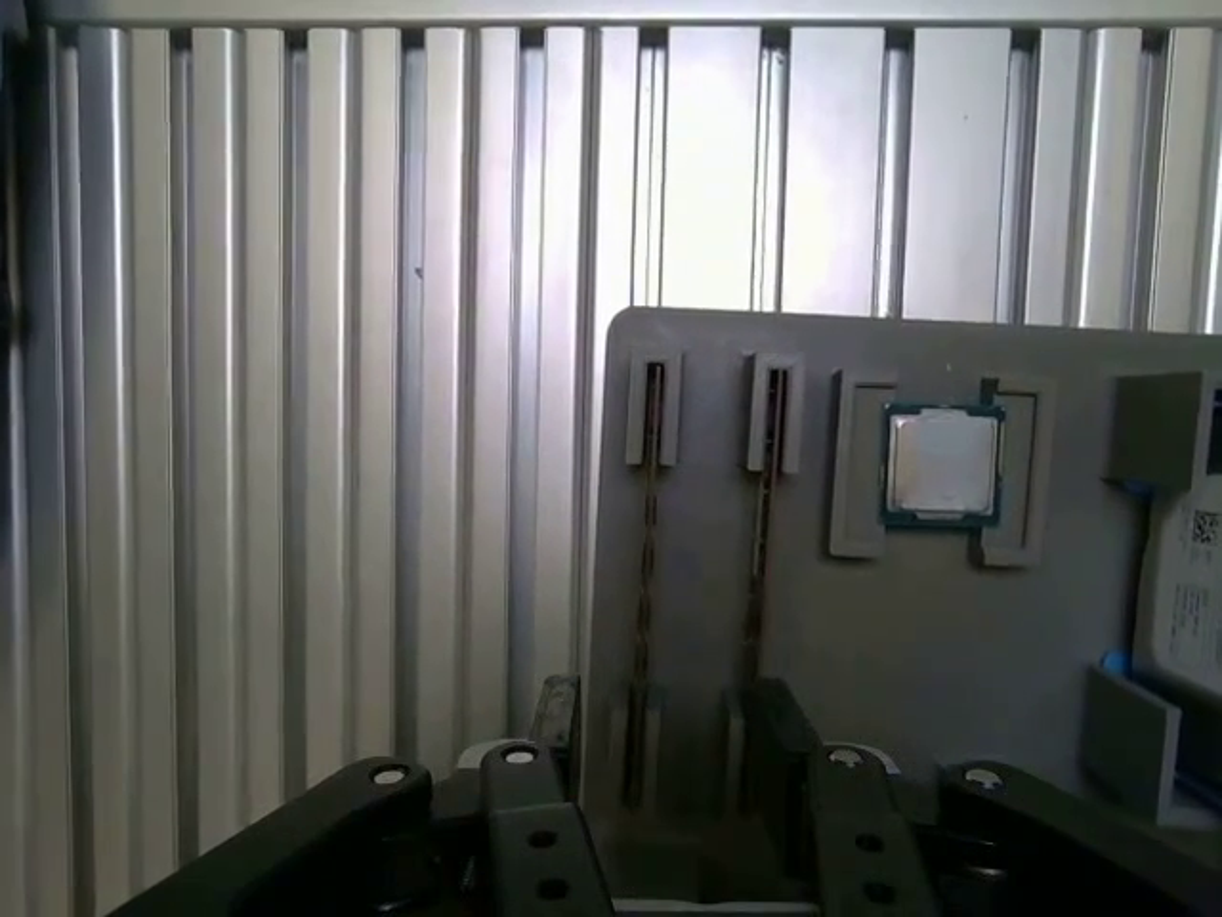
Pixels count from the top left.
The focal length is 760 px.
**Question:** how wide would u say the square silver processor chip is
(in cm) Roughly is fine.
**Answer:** 3cm

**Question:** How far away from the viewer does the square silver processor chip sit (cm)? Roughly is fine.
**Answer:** 23cm

